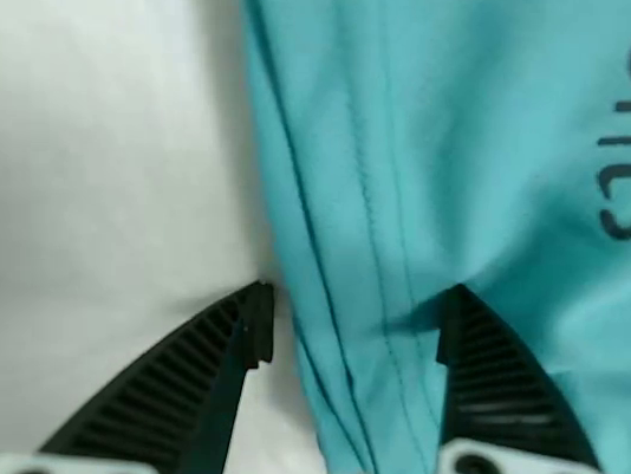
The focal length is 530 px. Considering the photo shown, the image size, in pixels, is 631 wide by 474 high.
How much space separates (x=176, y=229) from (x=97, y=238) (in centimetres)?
1.8

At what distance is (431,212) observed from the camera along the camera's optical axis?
0.408 feet

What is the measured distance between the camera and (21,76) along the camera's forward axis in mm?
106

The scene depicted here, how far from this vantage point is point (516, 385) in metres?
0.094

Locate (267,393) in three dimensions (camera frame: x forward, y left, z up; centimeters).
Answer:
(15.5, 1.4, -4.5)

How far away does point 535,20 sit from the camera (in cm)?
10.5

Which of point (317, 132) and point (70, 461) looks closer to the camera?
point (70, 461)

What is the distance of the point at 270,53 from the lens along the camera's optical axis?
10.3 centimetres

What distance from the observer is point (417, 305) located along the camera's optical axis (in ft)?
0.443

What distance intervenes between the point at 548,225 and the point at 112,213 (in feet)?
0.333

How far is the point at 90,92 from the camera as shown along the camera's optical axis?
0.356ft

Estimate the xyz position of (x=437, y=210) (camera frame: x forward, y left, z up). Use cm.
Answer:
(12.4, -2.8, 0.6)

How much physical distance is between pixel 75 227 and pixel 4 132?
2.5 centimetres

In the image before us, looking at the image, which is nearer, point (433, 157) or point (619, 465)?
point (433, 157)

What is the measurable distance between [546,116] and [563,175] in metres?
0.015

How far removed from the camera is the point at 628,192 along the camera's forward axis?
4.93 inches

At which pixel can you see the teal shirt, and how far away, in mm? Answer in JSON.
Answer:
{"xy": [449, 117], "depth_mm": 115}
